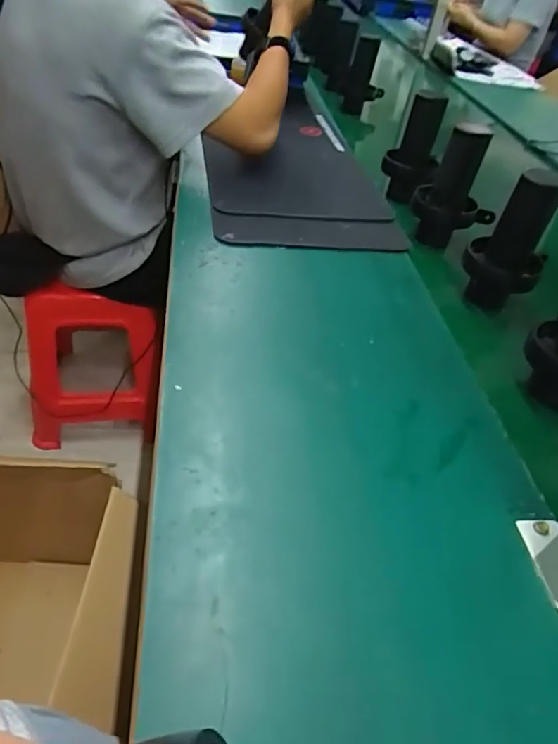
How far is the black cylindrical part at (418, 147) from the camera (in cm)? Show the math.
Edge pixels: (438, 93), (392, 201)
Actual span ≈ 20.2 cm
Apparent span = √((438 − 392)² + (201 − 93)²) = 117 px
Focal length ≈ 510 px
Depth = focal length × actual span / apparent span = 510 × 20.2 / 117 = 88.1 cm
